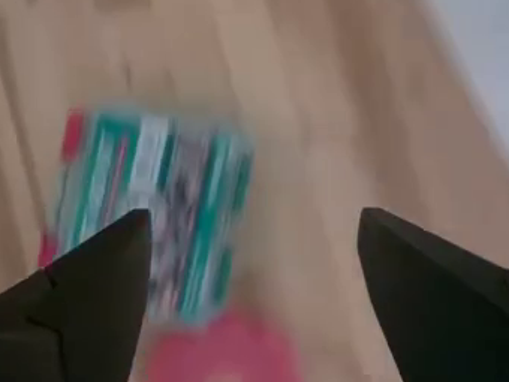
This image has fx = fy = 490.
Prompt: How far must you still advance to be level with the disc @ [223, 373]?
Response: 199 millimeters.

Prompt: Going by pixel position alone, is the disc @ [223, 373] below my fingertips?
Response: Yes.

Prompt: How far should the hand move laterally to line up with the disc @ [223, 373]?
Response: 1 millimeter to the left.

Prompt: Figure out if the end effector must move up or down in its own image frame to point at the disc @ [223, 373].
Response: Down.

